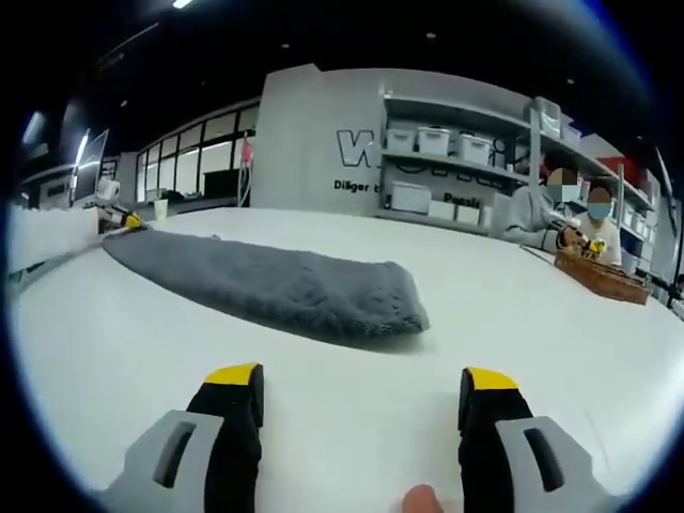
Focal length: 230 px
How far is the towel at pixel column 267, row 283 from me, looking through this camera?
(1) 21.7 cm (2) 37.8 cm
(1)
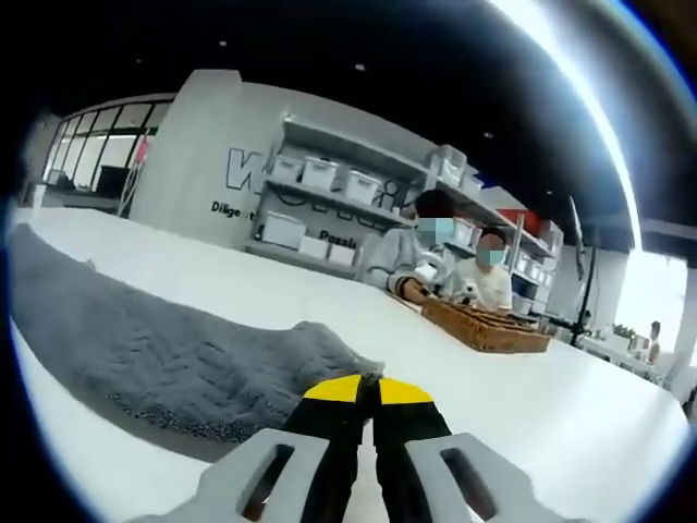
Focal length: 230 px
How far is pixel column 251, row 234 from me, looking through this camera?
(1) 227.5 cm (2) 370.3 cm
(1)
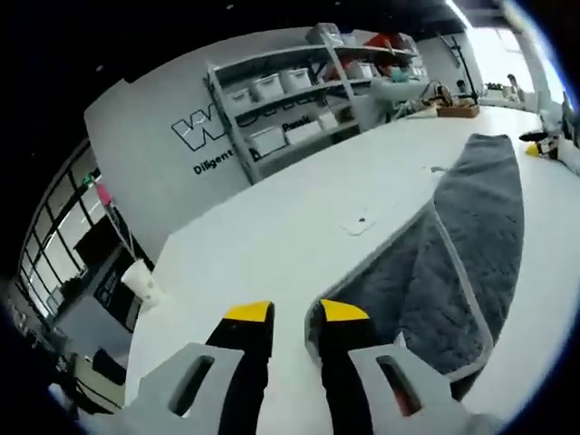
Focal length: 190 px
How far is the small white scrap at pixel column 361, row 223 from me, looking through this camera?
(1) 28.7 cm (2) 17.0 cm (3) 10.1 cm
(1)
